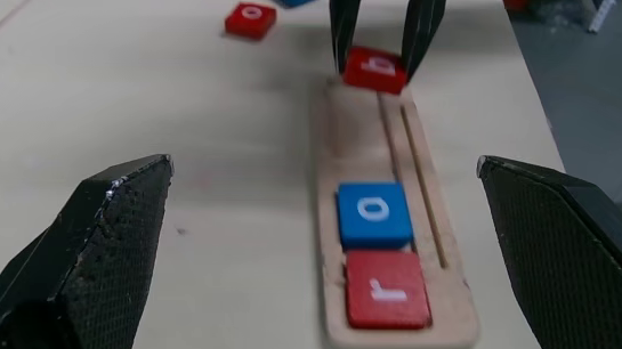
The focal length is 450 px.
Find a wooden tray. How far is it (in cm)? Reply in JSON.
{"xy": [368, 131], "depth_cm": 24.9}
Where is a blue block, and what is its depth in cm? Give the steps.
Position in the image: (374, 221)
Endpoints: (339, 216), (409, 214)
Size in the image = √((409 − 339)² + (216 − 214)²) = 70 px
Real size ≈ 3.1 cm
Distance from the camera = focal length × real size / size in the image = 450 × 3.1 / 70 = 19.9 cm
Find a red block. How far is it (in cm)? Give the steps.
Position in the image: (251, 19)
Endpoints: (229, 15), (272, 25)
Size in the image = √((272 − 229)² + (25 − 15)²) = 44 px
Real size ≈ 3.2 cm
Distance from the camera = focal length × real size / size in the image = 450 × 3.2 / 44 = 32.7 cm
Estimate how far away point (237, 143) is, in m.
0.246
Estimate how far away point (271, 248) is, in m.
0.201
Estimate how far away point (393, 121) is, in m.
0.253
